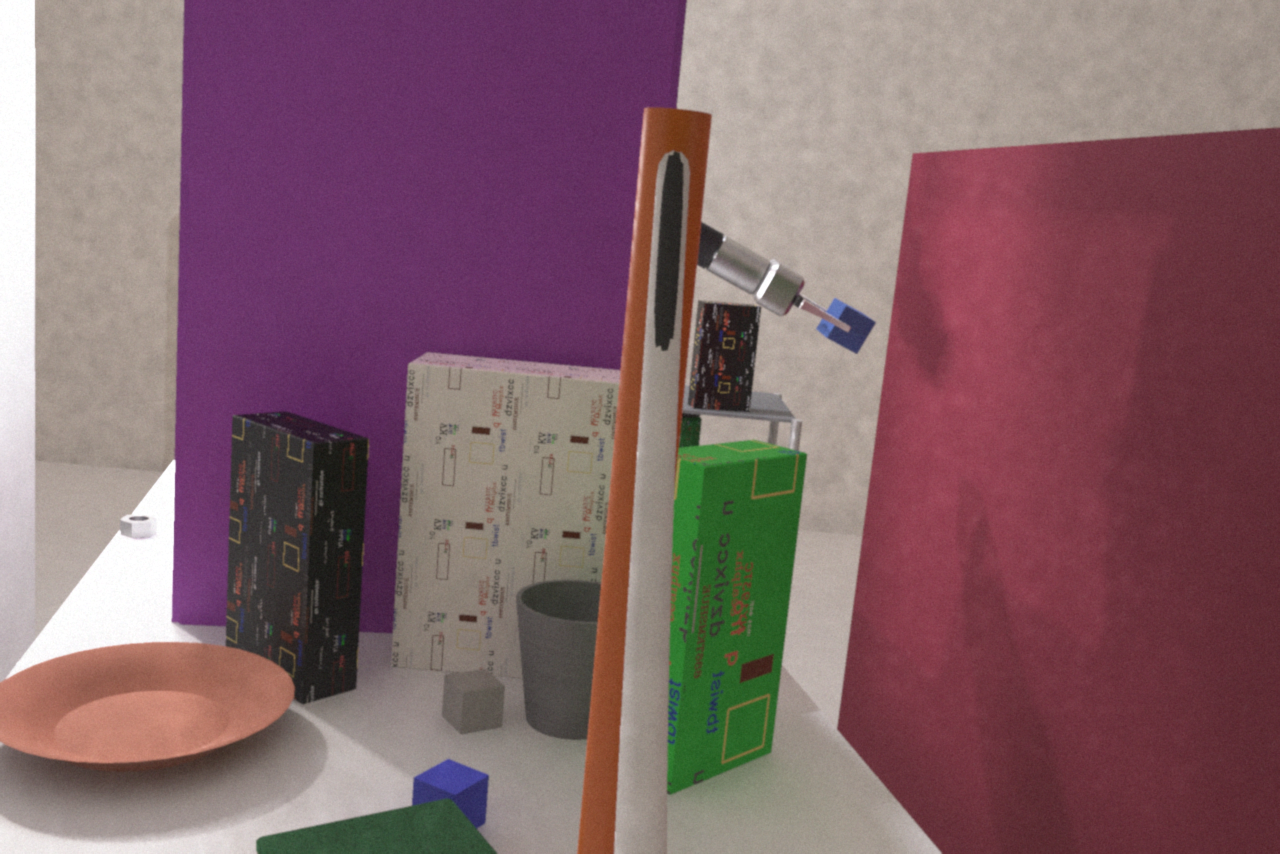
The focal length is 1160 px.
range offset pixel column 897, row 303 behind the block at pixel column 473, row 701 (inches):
32
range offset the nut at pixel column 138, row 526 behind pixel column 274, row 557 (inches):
11
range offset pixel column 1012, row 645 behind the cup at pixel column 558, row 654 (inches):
21
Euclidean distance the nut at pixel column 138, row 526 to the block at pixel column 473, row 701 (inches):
18
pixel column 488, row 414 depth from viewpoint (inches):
29
